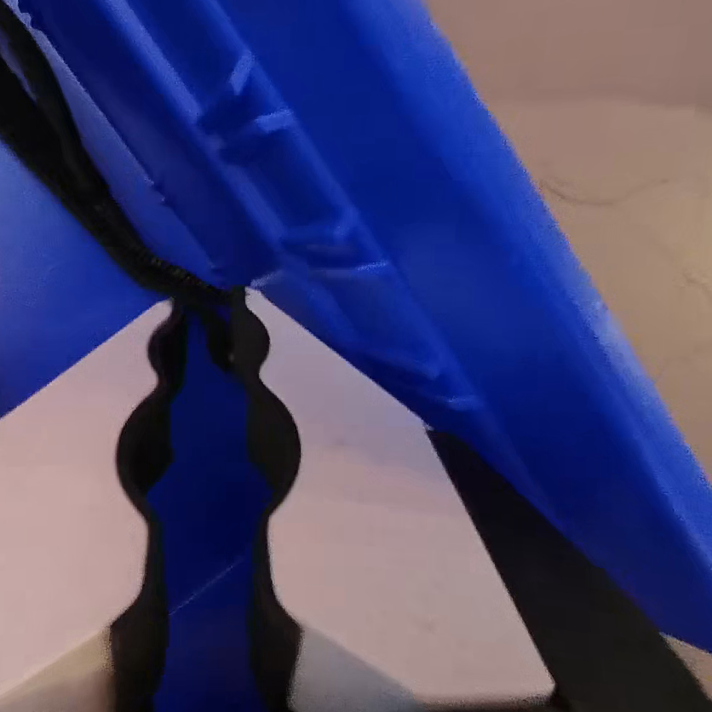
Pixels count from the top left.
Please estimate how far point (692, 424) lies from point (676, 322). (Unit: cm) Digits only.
3.0
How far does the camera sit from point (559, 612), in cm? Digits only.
7.6
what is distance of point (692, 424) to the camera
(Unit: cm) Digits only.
21.6
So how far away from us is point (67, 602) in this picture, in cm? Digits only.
6.6
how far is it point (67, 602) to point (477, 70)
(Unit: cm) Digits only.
15.8
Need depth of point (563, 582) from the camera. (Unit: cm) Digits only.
8.0
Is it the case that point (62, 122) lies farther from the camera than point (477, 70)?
No
